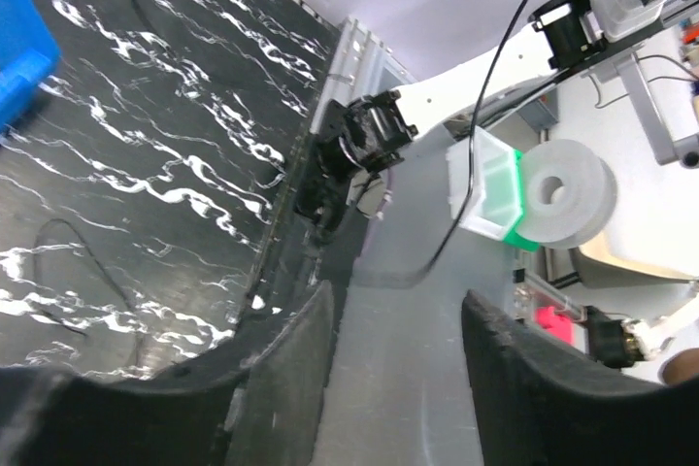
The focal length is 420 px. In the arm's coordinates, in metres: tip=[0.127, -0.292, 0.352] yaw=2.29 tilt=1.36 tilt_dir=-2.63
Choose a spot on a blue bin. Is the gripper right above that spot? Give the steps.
Blue bin: at (27, 53)
Where the gripper would land: (135, 361)
Gap right in the picture ~ -0.140 m
Gap up in the picture ~ 0.223 m
Picture right, in the arm's axes = (cos(yaw), sin(yaw)) = (cos(2.29), sin(2.29)) = (-0.659, 0.752)
Picture up, in the arm's axes = (-sin(yaw), cos(yaw)) = (-0.752, -0.659)
Move = gap right * picture right + gap up * picture up = -0.140 * (-0.659, 0.752) + 0.223 * (-0.752, -0.659) = (-0.075, -0.252) m
Goal = tip + move = (0.127, -0.292) + (-0.075, -0.252) = (0.052, -0.544) m
Distance to move = sqrt((-0.075)**2 + (-0.252)**2) = 0.263 m
Lined up (within 0.02 m)? 0.263 >= 0.02, so no
